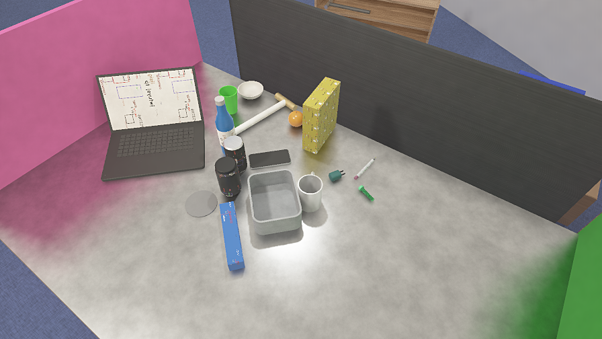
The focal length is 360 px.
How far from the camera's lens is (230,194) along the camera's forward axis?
1.144 m

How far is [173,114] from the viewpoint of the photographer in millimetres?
1340

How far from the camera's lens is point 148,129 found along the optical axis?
1.342m

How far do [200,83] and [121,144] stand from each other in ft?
1.433

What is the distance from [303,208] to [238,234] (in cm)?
21.7

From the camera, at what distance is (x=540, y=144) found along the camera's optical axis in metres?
1.235

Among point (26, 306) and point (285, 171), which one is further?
point (26, 306)

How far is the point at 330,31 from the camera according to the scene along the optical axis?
144.5cm

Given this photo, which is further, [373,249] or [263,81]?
[263,81]

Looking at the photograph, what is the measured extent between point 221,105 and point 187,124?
0.994 feet

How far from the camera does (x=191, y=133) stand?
4.355 feet

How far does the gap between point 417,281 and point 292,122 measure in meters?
0.698

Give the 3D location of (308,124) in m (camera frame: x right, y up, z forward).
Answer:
(0.024, 0.150, 1.194)

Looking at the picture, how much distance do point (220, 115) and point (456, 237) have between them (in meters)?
0.823

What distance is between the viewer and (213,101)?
146.6 centimetres

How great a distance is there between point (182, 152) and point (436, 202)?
2.899 feet

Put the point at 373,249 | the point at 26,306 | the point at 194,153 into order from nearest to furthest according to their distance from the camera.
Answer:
the point at 373,249
the point at 194,153
the point at 26,306

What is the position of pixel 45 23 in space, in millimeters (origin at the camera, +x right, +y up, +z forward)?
(-766, 438, 1066)

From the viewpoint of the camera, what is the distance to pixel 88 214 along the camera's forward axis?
1.112 metres

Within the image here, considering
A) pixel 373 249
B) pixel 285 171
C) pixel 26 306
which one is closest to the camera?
pixel 373 249

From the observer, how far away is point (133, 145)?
4.218ft

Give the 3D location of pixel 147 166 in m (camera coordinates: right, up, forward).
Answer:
(-0.528, 0.010, 1.224)

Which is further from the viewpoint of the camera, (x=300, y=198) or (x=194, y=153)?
(x=194, y=153)
